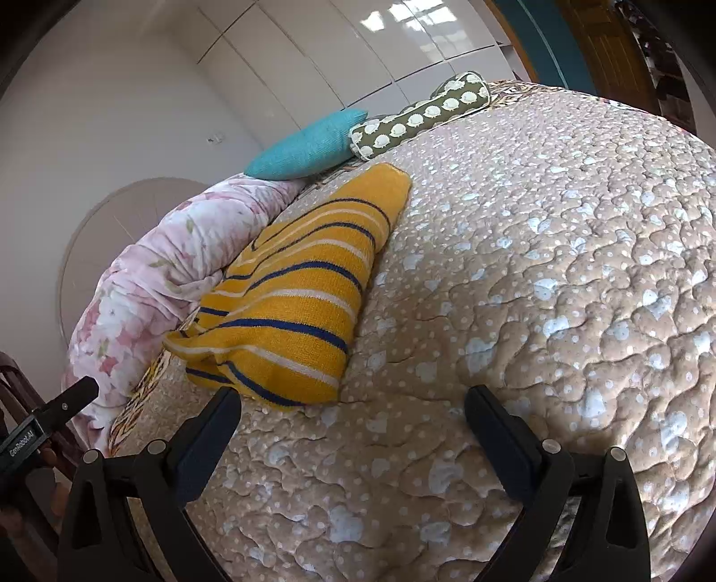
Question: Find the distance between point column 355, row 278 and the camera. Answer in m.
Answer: 0.174 meters.

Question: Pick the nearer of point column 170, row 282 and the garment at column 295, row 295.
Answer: The garment at column 295, row 295.

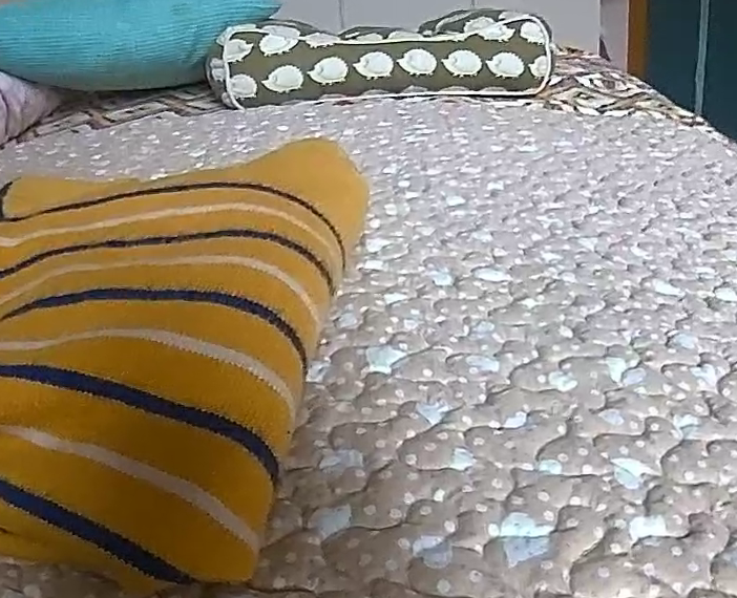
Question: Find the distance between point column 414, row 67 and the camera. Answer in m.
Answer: 0.742 meters.

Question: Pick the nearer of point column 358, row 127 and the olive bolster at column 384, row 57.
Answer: Point column 358, row 127.

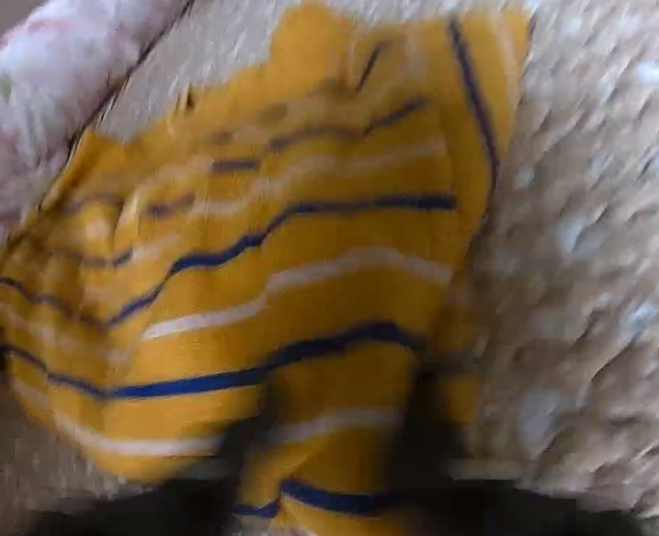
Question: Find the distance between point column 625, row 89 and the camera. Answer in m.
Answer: 0.140 meters.

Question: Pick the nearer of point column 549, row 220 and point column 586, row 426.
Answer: Point column 586, row 426.

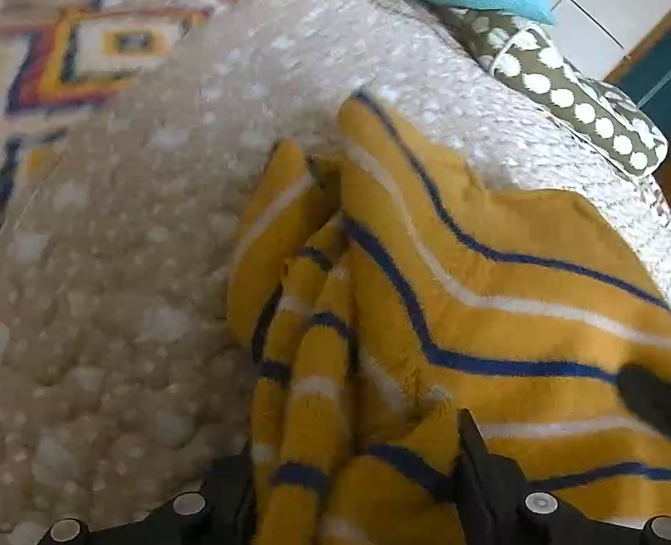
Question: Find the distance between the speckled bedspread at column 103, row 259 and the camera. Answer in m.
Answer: 0.136 meters.

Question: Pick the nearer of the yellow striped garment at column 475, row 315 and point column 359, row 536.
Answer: Point column 359, row 536.

